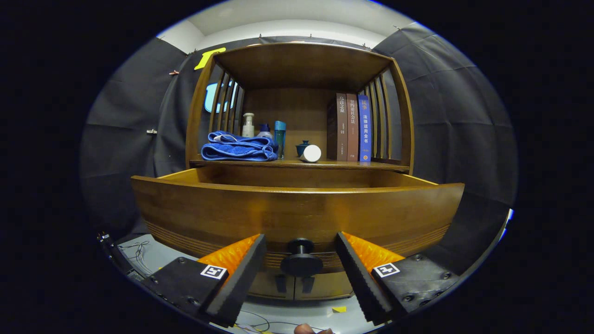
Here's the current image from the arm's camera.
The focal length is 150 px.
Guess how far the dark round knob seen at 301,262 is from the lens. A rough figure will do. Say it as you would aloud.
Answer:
eleven centimetres
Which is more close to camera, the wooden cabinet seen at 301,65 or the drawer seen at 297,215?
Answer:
the drawer
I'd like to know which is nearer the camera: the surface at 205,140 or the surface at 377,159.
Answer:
the surface at 377,159
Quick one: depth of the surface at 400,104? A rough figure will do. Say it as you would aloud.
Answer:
thirty-one centimetres
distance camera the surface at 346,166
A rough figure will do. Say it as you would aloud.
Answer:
thirty centimetres
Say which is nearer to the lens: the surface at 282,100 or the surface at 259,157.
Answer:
the surface at 259,157
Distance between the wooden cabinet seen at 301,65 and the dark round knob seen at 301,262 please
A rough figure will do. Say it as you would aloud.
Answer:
fifty-eight centimetres
